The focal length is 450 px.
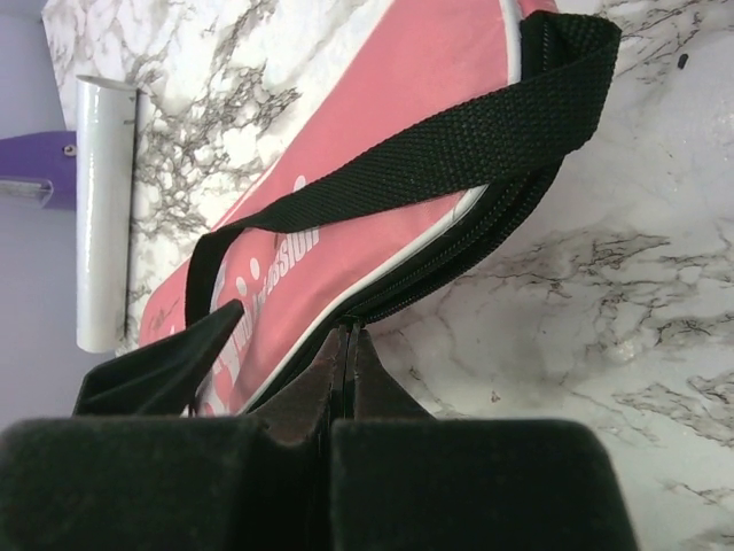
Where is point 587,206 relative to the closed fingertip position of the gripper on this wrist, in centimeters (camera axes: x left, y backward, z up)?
(-13.7, -11.9, 6.3)

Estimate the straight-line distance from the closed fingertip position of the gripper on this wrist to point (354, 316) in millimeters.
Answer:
9

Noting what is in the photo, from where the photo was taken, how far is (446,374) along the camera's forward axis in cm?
35.2

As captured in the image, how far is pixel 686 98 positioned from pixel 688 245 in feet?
0.251

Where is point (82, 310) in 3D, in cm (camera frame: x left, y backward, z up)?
(42.4, -65.7, -4.8)

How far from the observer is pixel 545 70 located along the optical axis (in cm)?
10.2

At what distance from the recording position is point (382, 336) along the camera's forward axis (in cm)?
38.6

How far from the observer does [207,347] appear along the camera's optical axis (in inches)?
8.15

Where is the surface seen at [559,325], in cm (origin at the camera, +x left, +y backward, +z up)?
(-12.3, -29.1, -3.1)

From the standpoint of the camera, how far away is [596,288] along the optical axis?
273 millimetres

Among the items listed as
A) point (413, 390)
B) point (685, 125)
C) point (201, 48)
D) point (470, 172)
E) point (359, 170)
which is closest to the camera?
point (470, 172)

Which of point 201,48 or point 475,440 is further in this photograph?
point 201,48

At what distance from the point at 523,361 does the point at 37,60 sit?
92.0 cm

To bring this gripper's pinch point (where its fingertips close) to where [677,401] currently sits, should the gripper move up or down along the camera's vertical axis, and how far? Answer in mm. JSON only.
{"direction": "down", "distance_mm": 51}

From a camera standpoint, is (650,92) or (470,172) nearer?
(470,172)

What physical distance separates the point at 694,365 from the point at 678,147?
120 millimetres

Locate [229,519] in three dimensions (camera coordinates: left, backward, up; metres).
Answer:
(0.010, -0.033, -0.018)

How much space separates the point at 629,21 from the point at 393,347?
270 millimetres

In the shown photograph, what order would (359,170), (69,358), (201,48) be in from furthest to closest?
(69,358)
(201,48)
(359,170)

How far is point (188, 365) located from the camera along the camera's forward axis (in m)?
0.206

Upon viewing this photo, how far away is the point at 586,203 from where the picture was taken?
0.269 m

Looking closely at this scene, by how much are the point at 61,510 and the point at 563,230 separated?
0.290 m

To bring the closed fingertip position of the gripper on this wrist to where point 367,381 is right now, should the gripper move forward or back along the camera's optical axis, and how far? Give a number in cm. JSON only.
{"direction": "back", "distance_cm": 5.3}

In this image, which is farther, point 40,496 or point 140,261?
point 140,261

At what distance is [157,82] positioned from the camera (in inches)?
21.36

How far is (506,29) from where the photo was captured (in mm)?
102

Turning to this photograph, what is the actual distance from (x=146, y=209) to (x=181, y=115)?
159 millimetres
